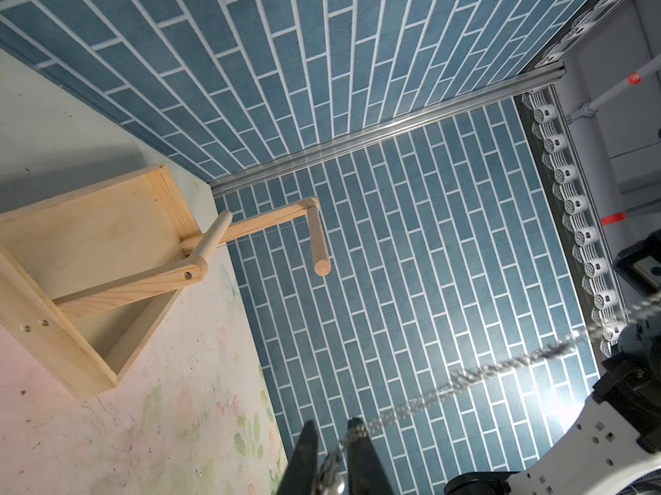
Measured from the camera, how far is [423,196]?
729 millimetres

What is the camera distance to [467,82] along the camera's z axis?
66.4cm

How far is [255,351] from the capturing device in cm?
68.6

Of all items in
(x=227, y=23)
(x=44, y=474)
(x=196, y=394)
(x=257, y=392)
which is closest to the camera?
(x=44, y=474)

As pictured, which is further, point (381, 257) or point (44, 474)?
point (381, 257)

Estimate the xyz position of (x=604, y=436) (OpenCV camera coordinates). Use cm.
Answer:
(27.1, 17.5, 26.0)

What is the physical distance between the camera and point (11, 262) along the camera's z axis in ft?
0.646

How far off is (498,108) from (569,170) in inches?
9.17

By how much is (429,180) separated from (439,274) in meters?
0.231

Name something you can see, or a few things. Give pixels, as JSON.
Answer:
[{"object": "necklace", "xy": [460, 377]}]

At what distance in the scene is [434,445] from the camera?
0.697m

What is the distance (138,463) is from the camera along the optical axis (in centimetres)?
28.2

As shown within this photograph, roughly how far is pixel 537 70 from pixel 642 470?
79.5cm

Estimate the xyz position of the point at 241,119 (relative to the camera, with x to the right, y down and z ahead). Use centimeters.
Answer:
(-16.8, -22.4, 54.0)

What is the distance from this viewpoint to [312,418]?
2.388 ft

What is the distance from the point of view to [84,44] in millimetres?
334

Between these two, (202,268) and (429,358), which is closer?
(202,268)

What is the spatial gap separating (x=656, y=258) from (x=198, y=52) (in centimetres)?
50.4
